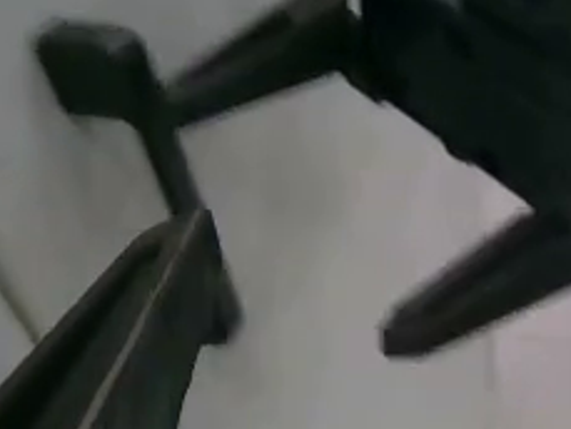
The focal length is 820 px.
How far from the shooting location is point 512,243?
0.24m

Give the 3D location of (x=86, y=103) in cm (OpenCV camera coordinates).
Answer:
(-4.9, -2.8, 22.7)

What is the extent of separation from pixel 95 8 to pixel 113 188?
51 millimetres

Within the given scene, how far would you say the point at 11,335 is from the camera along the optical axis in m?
0.23

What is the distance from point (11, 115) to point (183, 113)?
4.4 centimetres

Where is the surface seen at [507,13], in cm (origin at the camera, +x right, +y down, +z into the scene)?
(6.0, -5.5, 21.8)

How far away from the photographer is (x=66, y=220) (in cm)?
24.5

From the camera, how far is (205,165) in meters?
0.30

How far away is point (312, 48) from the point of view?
0.843 feet

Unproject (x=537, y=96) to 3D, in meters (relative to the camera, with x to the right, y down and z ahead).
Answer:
(0.070, -0.033, 0.221)

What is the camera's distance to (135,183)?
269 millimetres

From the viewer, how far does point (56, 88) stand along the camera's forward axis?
0.23m

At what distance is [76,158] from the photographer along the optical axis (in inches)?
9.67

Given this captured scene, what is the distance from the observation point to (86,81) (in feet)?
0.72
